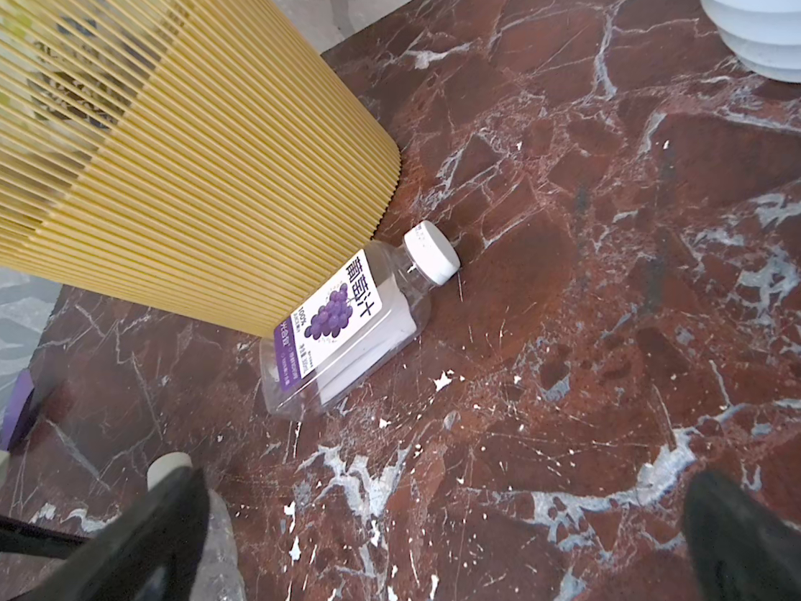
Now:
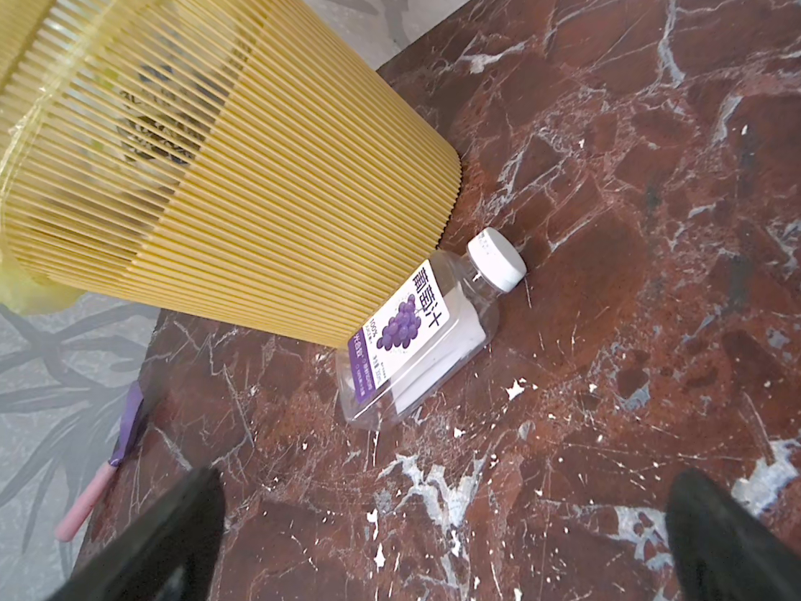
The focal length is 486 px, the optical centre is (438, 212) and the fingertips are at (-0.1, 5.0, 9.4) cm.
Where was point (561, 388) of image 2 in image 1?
[487, 379]
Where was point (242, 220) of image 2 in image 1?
[166, 195]
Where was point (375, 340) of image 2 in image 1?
[303, 328]
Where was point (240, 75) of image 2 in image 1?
[174, 40]
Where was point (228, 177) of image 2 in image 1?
[153, 147]
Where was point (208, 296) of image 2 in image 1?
[122, 274]
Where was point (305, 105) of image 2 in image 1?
[244, 80]
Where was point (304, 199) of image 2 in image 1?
[236, 178]
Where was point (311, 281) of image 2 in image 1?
[238, 265]
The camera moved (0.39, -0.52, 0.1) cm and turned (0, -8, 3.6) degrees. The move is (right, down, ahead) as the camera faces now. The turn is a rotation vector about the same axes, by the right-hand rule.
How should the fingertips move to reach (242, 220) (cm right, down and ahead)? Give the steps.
In image 1: (166, 195)
Lens distortion: small, but non-square pixels can throw off triangulation
Estimated depth ≈ 29.9 cm
Right of the camera = (x - centre x) * depth / focal length = (242 - 438) * 29.9 / 486 = -12.1 cm
Down from the camera = (y - centre y) * depth / focal length = (220 - 212) * 29.9 / 486 = 0.5 cm
Offset = (right, down, depth) - fingertips = (-12.1, 0.5, 29.9) - (-0.1, 5.0, 9.4) = (-12.0, -4.5, 20.5) cm
Between the fingers? no
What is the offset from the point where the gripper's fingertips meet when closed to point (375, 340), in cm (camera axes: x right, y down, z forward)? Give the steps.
In image 1: (303, 328)
Lens distortion: small
With the camera's turn undone = (303, 328) rotated by (0, 8, -3.6) degrees = (381, 331)
Shift in y = 331 - 340 = -9 px, too small to triangulate
Estimated depth ≈ 35.3 cm
Right of the camera ≈ -4.6 cm
Down from the camera ≈ 8.7 cm
Offset = (right, down, depth) - fingertips = (-4.6, 8.7, 35.3) - (-0.1, 5.0, 9.4) = (-4.5, 3.7, 25.9) cm
Between the fingers? no
